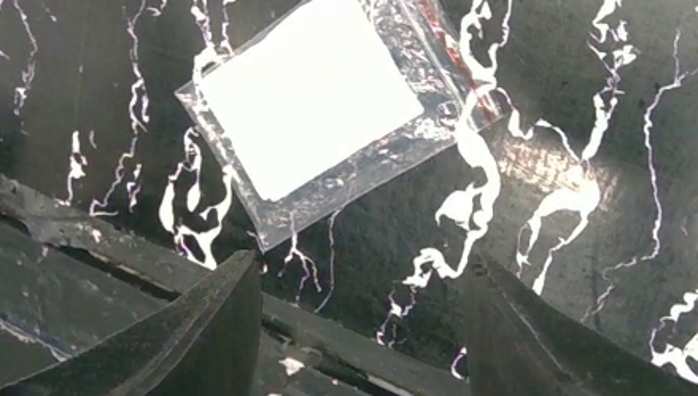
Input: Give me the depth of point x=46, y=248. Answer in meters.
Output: about 0.417 m
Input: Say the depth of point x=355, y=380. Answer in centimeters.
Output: about 34.8 cm
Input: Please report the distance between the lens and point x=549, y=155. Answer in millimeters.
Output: about 278 mm
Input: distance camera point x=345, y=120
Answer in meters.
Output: about 0.308 m
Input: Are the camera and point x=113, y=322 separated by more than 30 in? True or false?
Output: false
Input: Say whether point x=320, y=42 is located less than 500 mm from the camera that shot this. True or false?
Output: true
